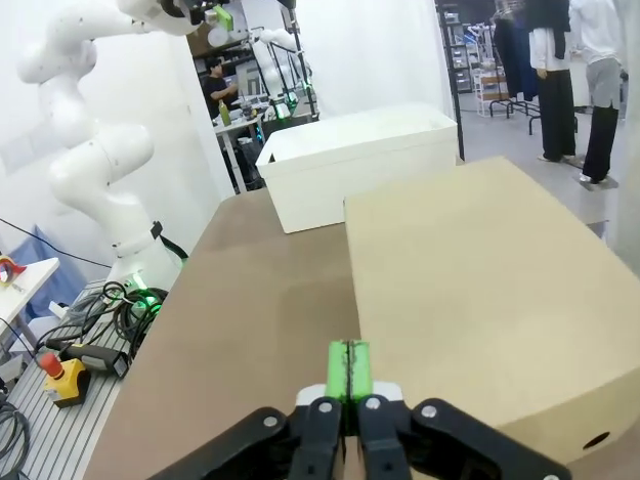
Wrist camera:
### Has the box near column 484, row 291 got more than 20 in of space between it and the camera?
nope

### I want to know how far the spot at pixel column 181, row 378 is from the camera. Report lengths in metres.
roughly 0.419 m

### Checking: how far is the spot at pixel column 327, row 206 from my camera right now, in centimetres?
roughly 65.3 cm

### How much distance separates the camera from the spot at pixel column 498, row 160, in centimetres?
roughly 45.3 cm

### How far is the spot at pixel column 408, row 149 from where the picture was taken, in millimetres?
roughly 595 mm

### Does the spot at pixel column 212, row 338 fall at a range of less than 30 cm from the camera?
nope

